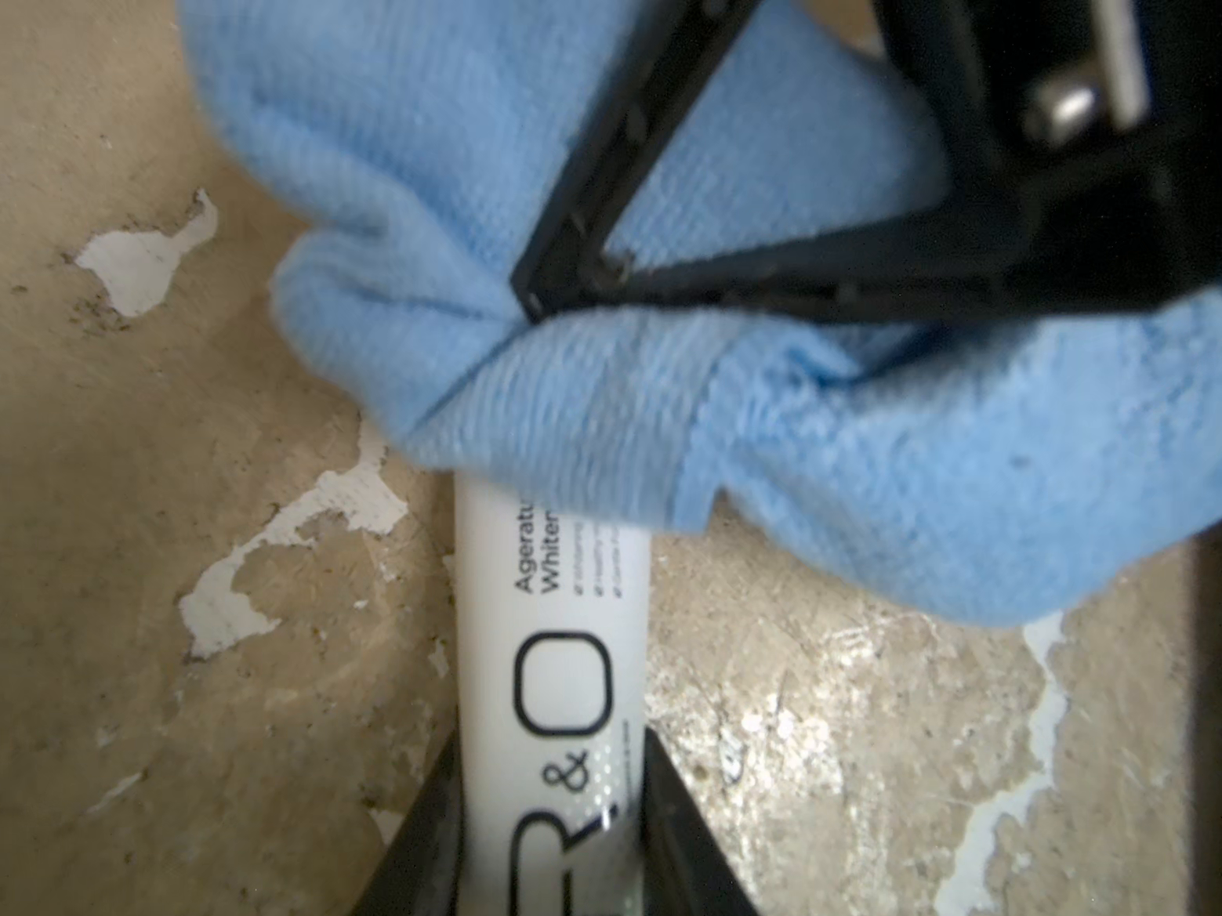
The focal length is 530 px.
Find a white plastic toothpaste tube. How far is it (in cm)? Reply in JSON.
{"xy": [550, 585], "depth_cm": 8.2}
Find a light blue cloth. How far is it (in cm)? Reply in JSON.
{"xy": [968, 468], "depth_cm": 6.5}
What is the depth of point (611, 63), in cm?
6.6
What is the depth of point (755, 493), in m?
0.071
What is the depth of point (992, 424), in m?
0.065
